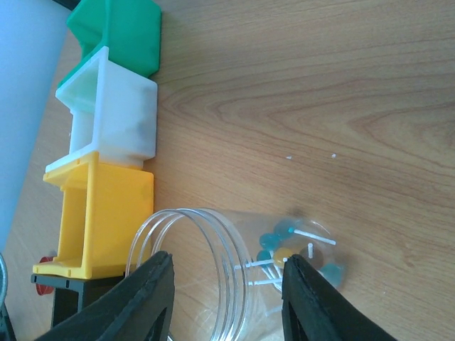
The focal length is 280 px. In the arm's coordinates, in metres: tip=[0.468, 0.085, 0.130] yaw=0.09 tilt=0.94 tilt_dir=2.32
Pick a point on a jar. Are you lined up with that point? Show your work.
Jar: pixel (229, 255)
Spot straight below the gripper: (345, 255)
Error right in the picture: about -0.089 m
Error up in the picture: about -0.003 m
Picture right, in the arm's axes = (cos(yaw), sin(yaw)) = (cos(0.09), sin(0.09)) = (0.996, 0.090)
Picture up, in the arm's axes = (-sin(yaw), cos(yaw)) = (-0.090, 0.996)
Move = error right * picture right + error up * picture up = -0.089 * (0.996, 0.090) + (-0.003) * (-0.090, 0.996) = (-0.088, -0.011) m
New position = tip + move = (0.468, 0.085) + (-0.088, -0.011) = (0.380, 0.074) m
Distance to move = sqrt((-0.088)^2 + (-0.011)^2) = 0.089 m
Lined up (within 0.02 m)? 0.089 >= 0.02, so no
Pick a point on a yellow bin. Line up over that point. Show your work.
Yellow bin: pixel (108, 198)
Spot straight below the gripper: (345, 255)
Error right in the picture: about -0.202 m
Error up in the picture: about 0.048 m
Picture right, in the arm's axes = (cos(yaw), sin(yaw)) = (cos(0.09), sin(0.09)) = (0.996, 0.090)
Picture up, in the arm's axes = (-sin(yaw), cos(yaw)) = (-0.090, 0.996)
Move = error right * picture right + error up * picture up = -0.202 * (0.996, 0.090) + 0.048 * (-0.090, 0.996) = (-0.206, 0.030) m
New position = tip + move = (0.468, 0.085) + (-0.206, 0.030) = (0.262, 0.115) m
Distance to move = sqrt((-0.206)^2 + 0.030^2) = 0.208 m
Already lined up (within 0.02 m)? 0.208 >= 0.02, so no
